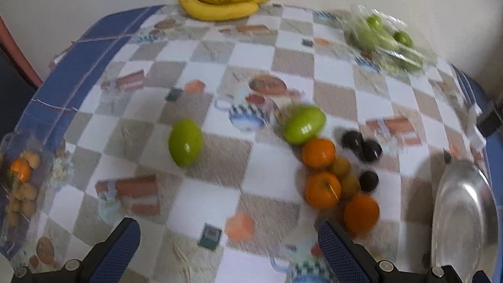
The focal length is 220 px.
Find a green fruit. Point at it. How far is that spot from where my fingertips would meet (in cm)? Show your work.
Where the fingertips would meet: at (226, 212), depth ≈ 13.1 cm
Green fruit: at (185, 138), depth ≈ 22.5 cm
Forward = object depth − fingertip depth = 22.5 − 13.1 = 9.4 cm
Right of the fingertips ≈ -4.4 cm
Down from the fingertips ≈ -5.4 cm
Total distance = √(forward² + right² + down²) = √(9.4² + (-4.4)² + (-5.4)²) = 11.7 cm
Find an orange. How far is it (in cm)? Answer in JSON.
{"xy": [319, 151], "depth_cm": 20.5}
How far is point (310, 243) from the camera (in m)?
0.193
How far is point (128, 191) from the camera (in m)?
0.239
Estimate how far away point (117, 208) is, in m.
0.230
